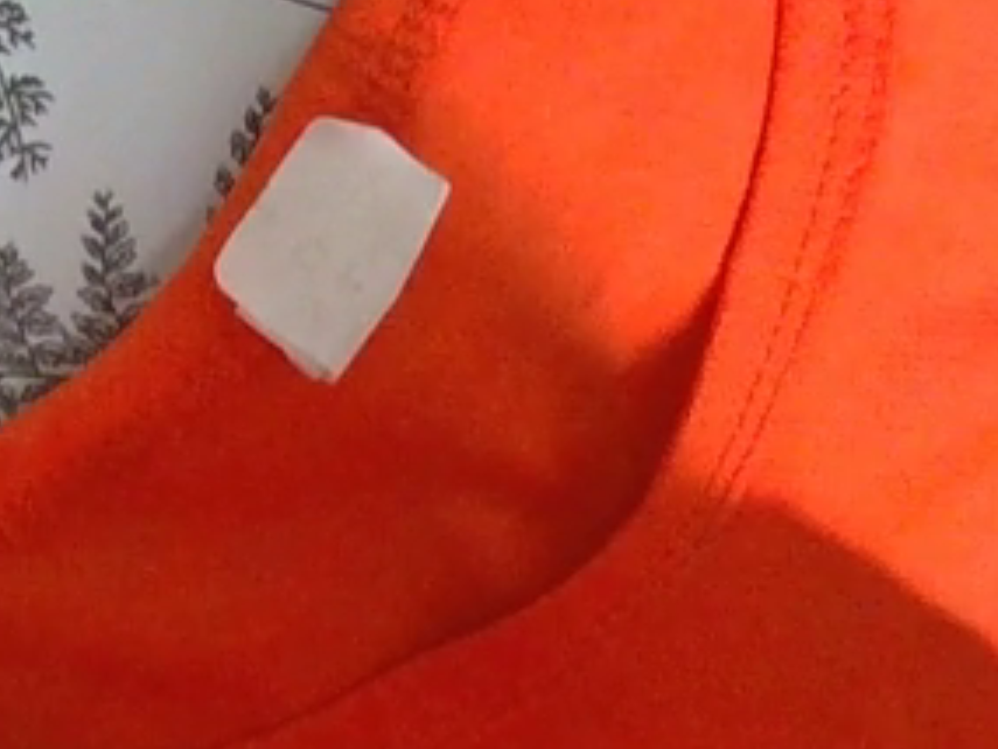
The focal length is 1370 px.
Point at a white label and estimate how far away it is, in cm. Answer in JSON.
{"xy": [320, 257], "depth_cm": 15.0}
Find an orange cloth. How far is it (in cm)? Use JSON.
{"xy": [898, 519], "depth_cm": 18.3}
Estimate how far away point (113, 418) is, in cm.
15.1
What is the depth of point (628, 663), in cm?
17.4
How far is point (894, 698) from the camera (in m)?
0.186
